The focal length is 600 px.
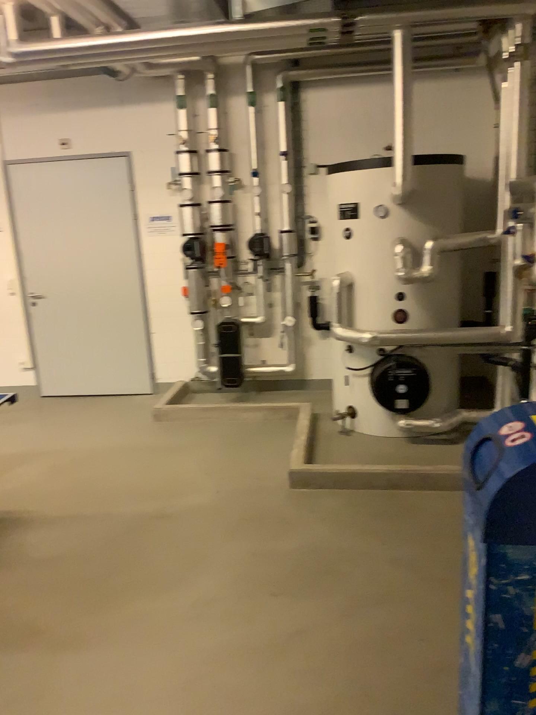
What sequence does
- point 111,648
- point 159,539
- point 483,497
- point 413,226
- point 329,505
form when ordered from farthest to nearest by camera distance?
1. point 413,226
2. point 329,505
3. point 159,539
4. point 111,648
5. point 483,497

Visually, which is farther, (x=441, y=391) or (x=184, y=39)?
(x=441, y=391)

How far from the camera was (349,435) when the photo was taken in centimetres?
436

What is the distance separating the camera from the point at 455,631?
2.34 metres

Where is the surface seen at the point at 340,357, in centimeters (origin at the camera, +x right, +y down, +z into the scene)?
(56, 6, 452)

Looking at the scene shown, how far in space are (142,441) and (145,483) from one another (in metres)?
0.75

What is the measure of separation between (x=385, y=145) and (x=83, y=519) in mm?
2940

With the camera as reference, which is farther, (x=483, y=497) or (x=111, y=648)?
(x=111, y=648)

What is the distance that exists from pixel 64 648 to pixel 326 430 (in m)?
2.51

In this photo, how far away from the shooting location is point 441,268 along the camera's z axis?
3.94 meters

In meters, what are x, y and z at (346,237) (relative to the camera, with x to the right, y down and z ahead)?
(0.56, -0.79, 4.19)

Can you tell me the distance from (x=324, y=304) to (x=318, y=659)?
2624mm

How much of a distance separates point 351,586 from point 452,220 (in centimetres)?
257

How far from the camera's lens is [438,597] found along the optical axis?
8.34 ft

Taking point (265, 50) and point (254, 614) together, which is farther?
point (265, 50)

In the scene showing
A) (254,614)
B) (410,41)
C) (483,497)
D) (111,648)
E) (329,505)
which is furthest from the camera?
(410,41)

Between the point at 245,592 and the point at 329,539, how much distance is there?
0.58 metres

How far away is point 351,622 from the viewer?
2422mm

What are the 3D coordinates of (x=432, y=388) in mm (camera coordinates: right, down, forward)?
(1208, 281, 4332)

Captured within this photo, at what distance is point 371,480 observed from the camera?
356 cm

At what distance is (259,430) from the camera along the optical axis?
4.67 meters

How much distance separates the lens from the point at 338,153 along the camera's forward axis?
4.04 m

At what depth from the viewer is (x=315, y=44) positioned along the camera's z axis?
12.3 feet
